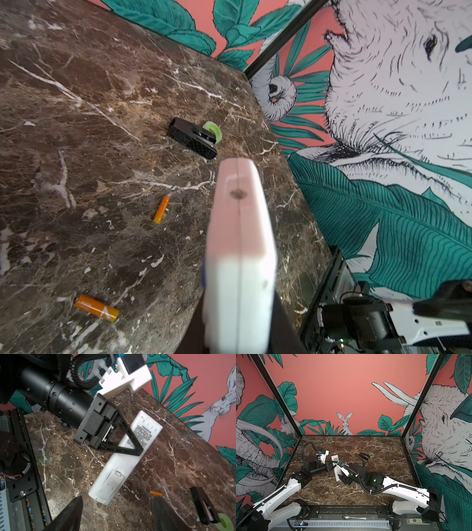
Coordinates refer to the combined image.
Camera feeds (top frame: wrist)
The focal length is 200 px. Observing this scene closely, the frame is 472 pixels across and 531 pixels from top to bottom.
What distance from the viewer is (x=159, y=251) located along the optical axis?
0.288 metres

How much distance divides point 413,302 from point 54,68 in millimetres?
688

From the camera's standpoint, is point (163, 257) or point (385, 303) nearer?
point (163, 257)

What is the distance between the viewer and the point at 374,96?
1.978 feet

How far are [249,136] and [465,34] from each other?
58.1 cm

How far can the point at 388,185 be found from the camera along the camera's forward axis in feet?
2.010

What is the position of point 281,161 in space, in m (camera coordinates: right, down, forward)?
(0.156, -0.052, 0.687)

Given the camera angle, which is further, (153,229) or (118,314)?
(153,229)

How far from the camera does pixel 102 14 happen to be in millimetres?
385

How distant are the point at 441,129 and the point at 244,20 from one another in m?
0.632

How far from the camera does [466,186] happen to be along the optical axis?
513mm

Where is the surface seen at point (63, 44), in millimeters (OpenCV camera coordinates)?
(-267, -192, 304)

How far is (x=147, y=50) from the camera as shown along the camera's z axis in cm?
43.3

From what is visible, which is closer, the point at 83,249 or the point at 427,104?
the point at 83,249

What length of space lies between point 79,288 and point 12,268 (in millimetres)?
58

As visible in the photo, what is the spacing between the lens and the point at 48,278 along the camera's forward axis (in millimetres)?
202

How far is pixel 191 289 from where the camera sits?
0.298m
